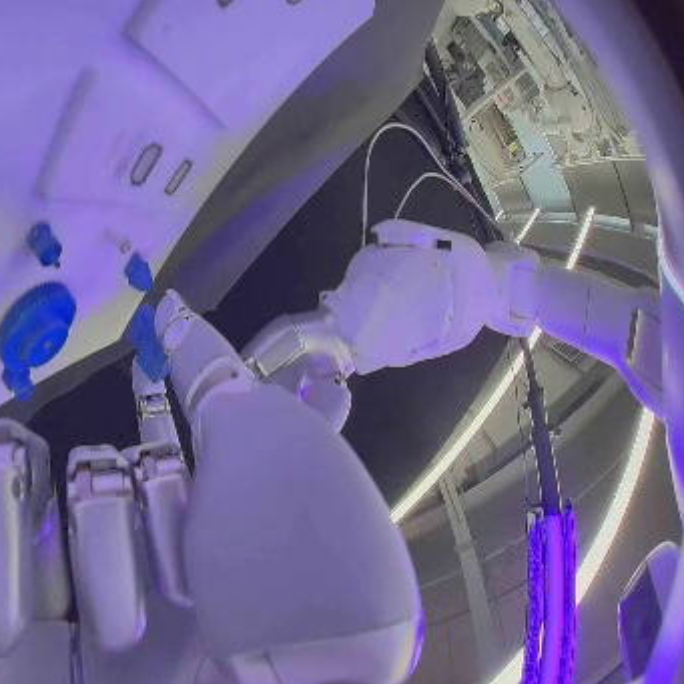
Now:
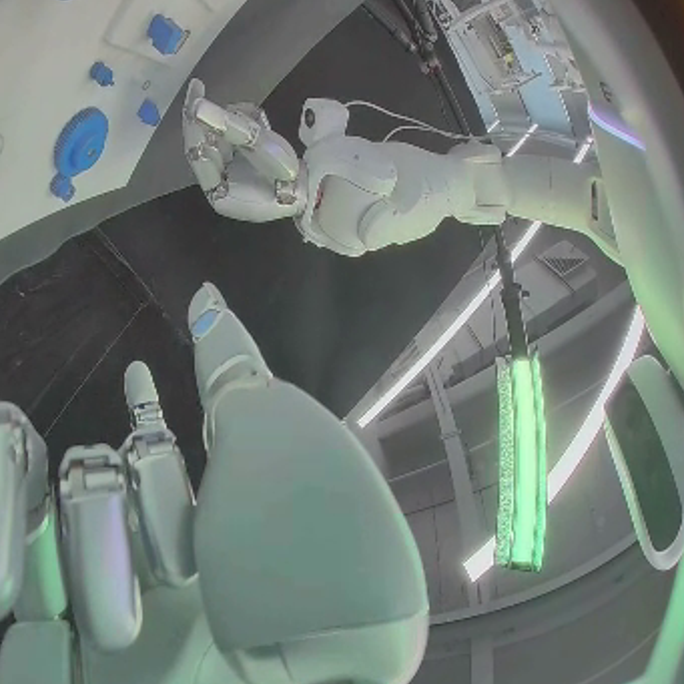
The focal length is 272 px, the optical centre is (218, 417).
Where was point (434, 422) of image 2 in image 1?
[447, 530]
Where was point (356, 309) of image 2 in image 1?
[372, 438]
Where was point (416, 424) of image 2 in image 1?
[428, 532]
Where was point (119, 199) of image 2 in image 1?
[112, 351]
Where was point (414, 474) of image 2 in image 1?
[426, 586]
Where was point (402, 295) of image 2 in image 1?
[419, 419]
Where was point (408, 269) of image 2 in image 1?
[426, 392]
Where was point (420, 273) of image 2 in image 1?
[438, 394]
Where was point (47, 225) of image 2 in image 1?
[12, 406]
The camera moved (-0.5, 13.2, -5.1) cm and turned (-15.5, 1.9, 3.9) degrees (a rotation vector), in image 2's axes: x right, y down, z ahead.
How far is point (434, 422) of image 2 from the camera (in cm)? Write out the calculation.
In image 1: (447, 530)
Lens distortion: too large to triangulate
Depth ≈ 254.1 cm
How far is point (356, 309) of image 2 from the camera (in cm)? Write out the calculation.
In image 1: (372, 438)
Lens distortion: too large to triangulate
Depth ≈ 111.0 cm
